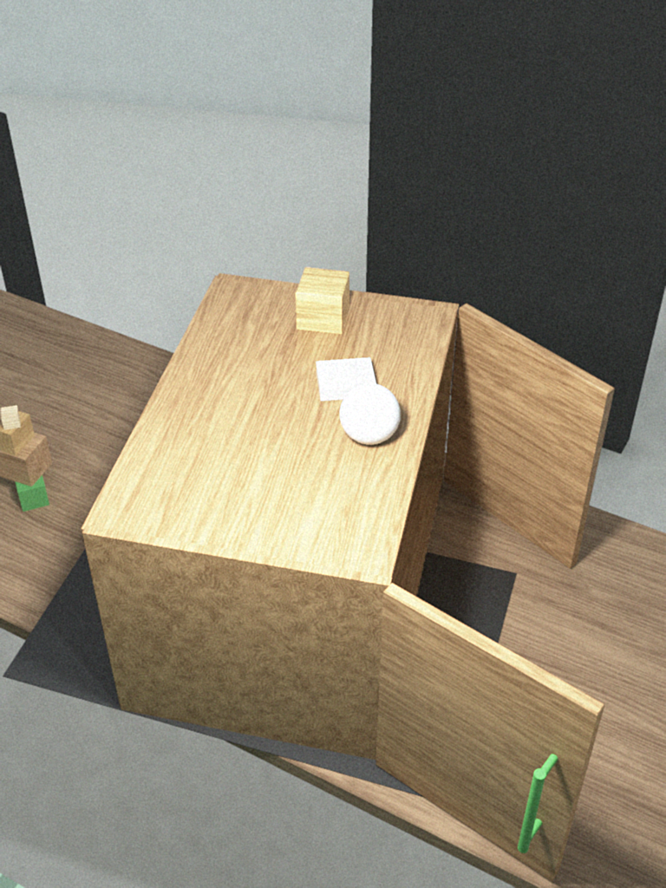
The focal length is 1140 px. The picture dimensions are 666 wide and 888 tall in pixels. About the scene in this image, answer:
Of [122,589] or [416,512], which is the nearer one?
[122,589]

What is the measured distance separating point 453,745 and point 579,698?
0.701 ft

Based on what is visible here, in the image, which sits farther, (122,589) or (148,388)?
(148,388)

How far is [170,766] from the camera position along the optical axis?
2281mm

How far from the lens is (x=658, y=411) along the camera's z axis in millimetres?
3072

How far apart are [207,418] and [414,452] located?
0.787ft

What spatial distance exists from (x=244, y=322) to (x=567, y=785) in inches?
26.66

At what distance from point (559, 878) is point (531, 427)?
543mm

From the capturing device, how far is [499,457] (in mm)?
1545

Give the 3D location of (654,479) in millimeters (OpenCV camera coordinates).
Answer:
(811, 89, 2881)

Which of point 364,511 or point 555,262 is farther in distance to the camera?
point 555,262

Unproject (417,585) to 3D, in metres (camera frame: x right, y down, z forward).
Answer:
(0.112, 0.188, 1.513)

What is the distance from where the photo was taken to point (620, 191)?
2.50 metres

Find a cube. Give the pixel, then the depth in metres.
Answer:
(10, 417), 1.550 metres

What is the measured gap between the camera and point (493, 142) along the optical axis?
2.58 meters

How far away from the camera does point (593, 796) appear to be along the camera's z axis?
4.262 feet

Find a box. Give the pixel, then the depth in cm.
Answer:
(342, 376), 132.4 cm

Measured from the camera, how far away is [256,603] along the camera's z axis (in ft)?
3.89

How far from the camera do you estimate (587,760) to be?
42.20 inches
